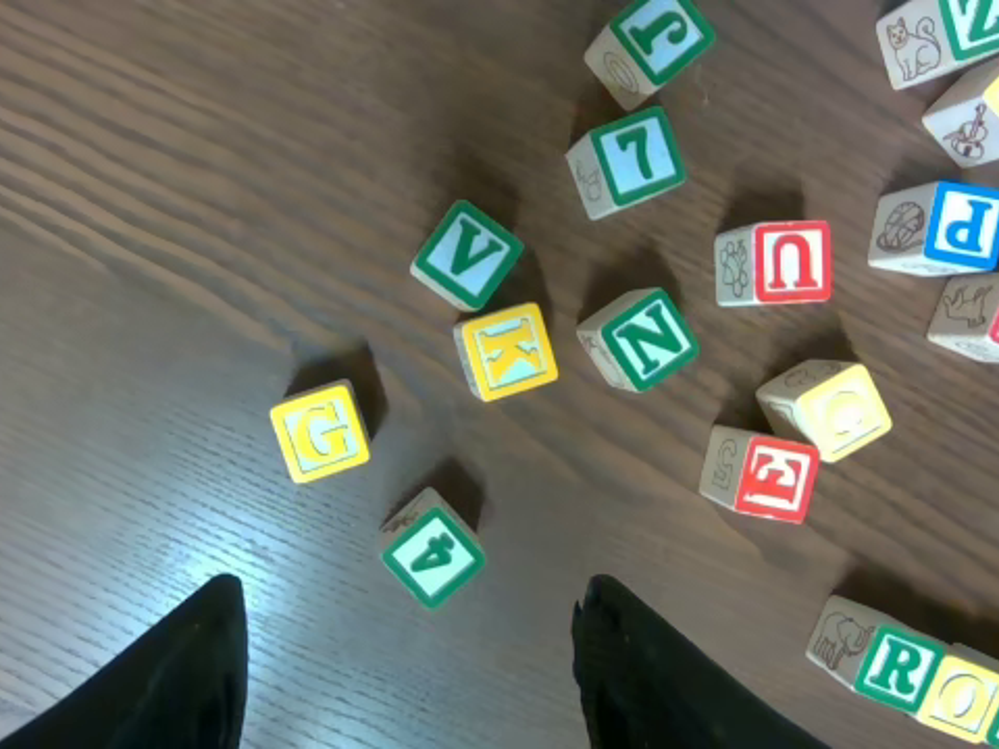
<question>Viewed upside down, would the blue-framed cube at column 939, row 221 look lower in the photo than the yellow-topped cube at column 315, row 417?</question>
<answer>yes</answer>
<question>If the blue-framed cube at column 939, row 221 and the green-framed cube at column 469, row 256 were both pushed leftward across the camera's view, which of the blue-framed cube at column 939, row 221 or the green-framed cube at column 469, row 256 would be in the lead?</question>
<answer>the green-framed cube</answer>
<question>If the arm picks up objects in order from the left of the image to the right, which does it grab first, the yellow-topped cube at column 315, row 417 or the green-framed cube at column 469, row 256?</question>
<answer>the yellow-topped cube</answer>
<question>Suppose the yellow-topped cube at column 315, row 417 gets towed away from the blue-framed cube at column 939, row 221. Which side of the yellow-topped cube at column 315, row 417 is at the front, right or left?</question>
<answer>left</answer>
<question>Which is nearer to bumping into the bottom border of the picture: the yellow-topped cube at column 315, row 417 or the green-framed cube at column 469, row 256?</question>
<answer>the yellow-topped cube</answer>
